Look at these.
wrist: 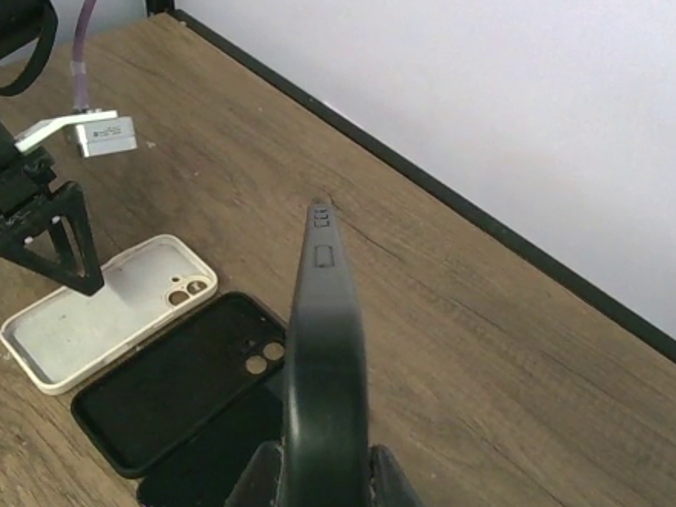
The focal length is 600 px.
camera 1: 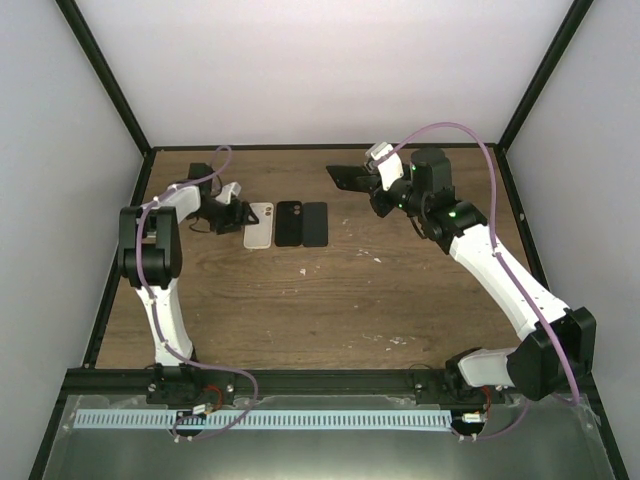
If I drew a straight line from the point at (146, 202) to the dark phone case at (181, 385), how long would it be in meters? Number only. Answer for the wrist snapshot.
0.193
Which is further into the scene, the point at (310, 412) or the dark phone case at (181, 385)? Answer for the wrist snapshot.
dark phone case at (181, 385)
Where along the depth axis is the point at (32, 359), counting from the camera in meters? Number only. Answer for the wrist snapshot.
0.419
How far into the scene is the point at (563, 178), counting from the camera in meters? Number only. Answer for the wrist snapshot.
0.521
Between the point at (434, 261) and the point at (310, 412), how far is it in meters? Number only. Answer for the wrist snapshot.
0.464
